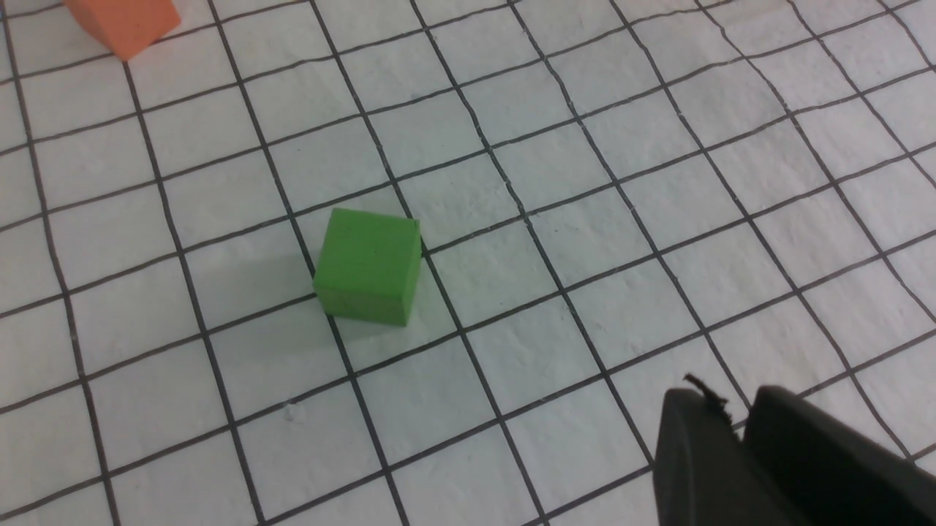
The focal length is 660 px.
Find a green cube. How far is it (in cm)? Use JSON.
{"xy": [368, 261], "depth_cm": 25.3}
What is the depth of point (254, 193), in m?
0.301
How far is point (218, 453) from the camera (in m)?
0.253
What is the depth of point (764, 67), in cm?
35.0
